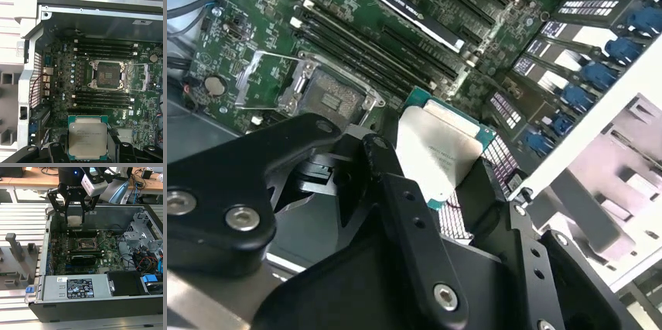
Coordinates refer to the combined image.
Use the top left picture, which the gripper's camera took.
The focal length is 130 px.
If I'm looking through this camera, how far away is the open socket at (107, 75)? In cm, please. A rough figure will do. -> It's roughly 35 cm from the lens.
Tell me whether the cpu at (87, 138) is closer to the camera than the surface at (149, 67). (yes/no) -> yes
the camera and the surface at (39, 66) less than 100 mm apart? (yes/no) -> no
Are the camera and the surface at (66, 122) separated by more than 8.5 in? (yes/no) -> yes
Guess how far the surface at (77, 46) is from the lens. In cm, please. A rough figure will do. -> Looks like 34 cm.
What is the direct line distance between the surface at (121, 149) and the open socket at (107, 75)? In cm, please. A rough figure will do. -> Straight line: 26 cm.
